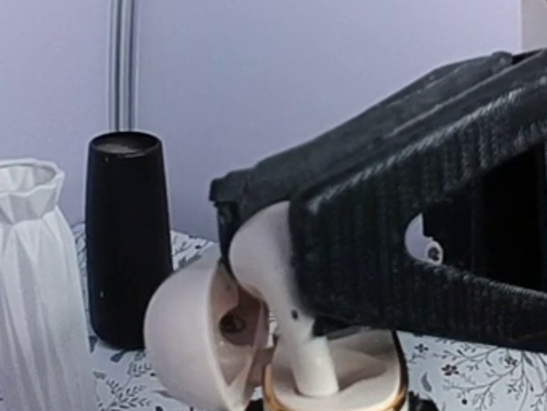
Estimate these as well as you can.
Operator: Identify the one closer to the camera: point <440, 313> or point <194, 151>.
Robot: point <440, 313>
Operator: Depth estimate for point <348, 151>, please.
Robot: 8.1 cm
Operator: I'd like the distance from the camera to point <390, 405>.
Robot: 7.4 cm
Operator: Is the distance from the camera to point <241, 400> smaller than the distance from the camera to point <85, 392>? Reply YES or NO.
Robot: YES
